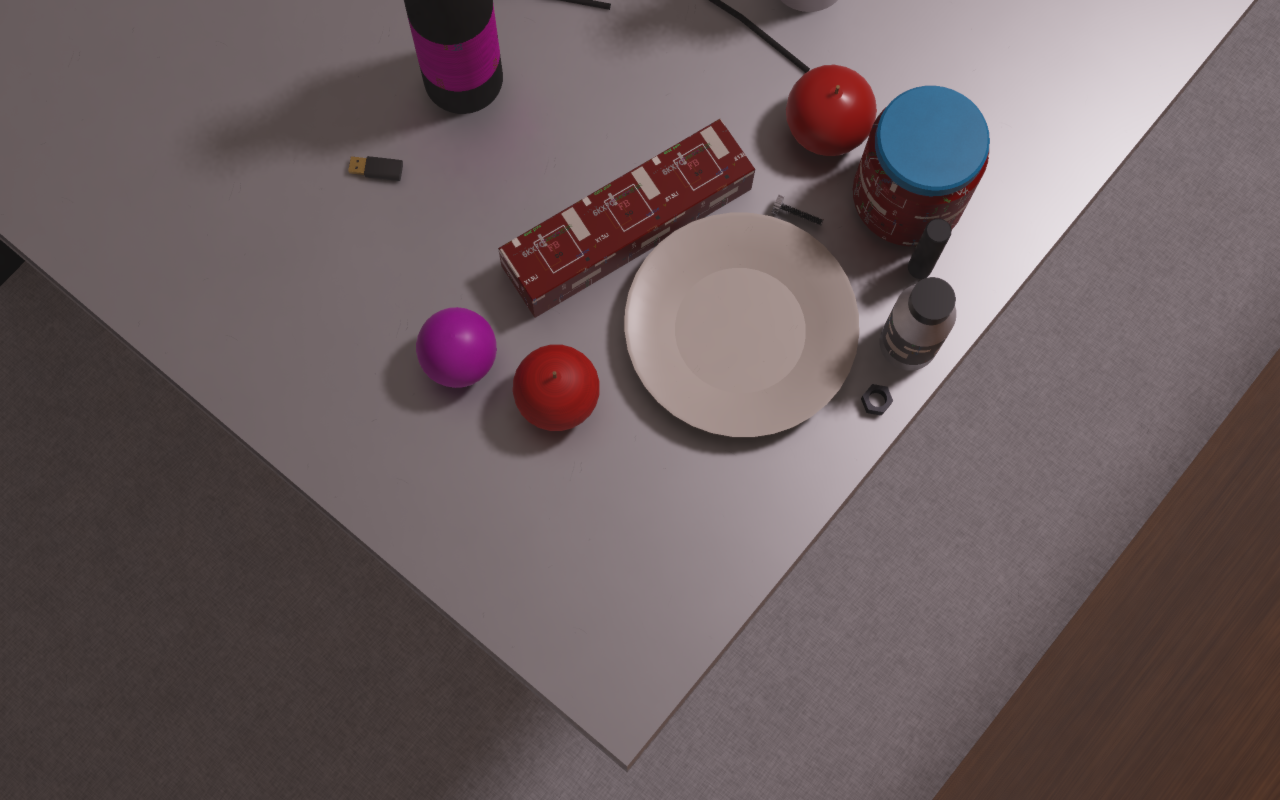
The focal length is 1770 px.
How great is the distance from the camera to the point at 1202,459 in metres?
2.127

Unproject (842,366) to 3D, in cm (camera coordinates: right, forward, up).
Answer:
(14.4, 126.2, 2.4)

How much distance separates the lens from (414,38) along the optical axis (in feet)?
4.073

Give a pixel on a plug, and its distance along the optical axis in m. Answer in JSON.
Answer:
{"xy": [376, 167], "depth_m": 1.308}

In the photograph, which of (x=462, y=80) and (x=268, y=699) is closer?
(x=462, y=80)

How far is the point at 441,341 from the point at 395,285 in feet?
0.297

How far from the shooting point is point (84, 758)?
2.089 meters

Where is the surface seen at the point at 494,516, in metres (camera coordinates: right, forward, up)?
(-0.103, 1.251, -0.082)

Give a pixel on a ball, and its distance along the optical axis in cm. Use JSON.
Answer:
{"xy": [456, 347], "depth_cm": 122.4}

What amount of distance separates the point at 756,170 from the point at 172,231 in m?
0.433

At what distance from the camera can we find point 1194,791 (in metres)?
1.057

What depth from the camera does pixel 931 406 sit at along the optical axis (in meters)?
2.214

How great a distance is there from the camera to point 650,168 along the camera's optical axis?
1.276 metres

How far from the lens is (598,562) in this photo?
1243mm

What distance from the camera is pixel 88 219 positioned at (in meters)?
1.303

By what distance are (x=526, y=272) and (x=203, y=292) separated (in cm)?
24.0

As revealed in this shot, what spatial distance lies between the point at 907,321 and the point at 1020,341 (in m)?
1.073

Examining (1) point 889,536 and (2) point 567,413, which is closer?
(2) point 567,413
